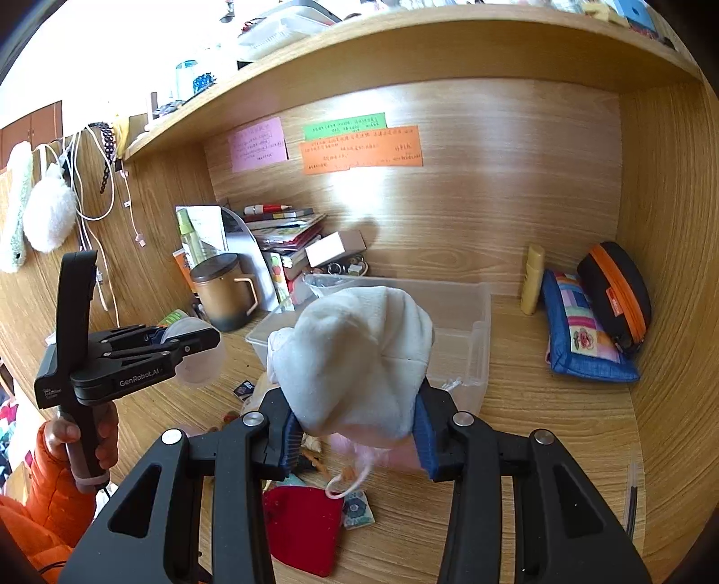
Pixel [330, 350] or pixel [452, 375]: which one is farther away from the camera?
pixel [452, 375]
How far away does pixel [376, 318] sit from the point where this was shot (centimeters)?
9.7
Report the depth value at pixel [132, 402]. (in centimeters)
31.0
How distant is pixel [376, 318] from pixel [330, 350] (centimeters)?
2.1
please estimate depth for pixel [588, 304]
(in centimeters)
25.6
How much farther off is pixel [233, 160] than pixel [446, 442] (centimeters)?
41.9
